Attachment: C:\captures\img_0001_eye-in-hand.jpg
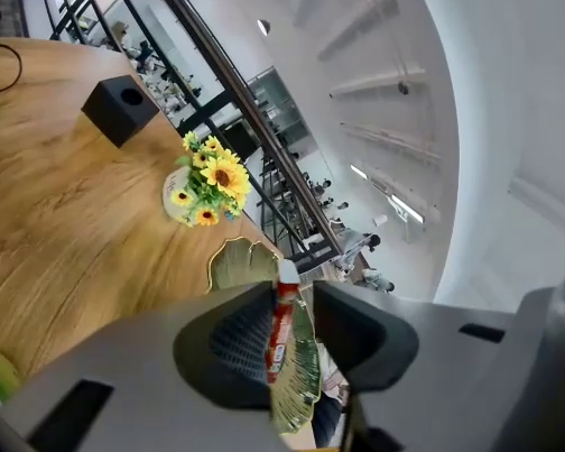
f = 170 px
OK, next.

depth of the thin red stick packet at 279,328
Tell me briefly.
About 0.1 metres.
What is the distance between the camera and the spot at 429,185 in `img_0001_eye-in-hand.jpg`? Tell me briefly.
2.9 metres, roughly.
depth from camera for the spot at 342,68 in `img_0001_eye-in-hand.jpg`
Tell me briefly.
3.2 metres, roughly.
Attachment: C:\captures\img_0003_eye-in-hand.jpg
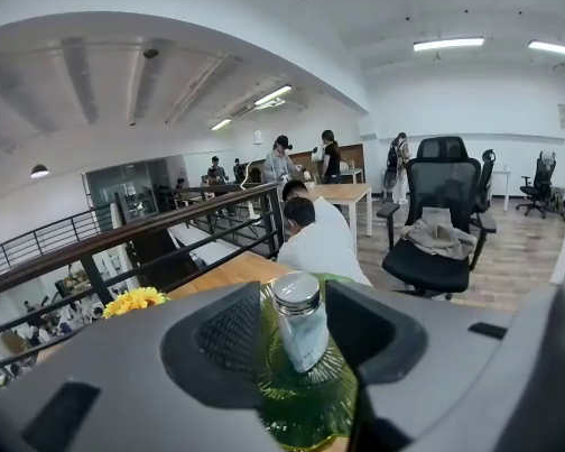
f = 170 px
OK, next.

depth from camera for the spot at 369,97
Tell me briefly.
About 3.0 metres from the camera.
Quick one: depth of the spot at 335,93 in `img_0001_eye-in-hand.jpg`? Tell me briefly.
Around 4.0 metres.
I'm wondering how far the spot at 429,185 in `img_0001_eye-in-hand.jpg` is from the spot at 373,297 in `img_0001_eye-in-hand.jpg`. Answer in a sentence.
It comes to 4.3 metres.
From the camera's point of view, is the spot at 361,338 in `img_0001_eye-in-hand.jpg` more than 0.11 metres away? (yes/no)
no
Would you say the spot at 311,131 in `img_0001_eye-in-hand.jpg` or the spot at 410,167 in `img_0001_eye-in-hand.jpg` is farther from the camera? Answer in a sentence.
The spot at 311,131 in `img_0001_eye-in-hand.jpg`, it's more distant.
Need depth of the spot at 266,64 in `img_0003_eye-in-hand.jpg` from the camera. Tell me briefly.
1.2 metres, roughly.
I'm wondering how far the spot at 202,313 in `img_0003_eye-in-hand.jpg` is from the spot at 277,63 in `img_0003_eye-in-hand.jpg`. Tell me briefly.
roughly 1.9 metres
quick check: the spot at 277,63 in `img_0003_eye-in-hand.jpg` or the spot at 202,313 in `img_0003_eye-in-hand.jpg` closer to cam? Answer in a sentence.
Pretty sure it's the spot at 202,313 in `img_0003_eye-in-hand.jpg`.
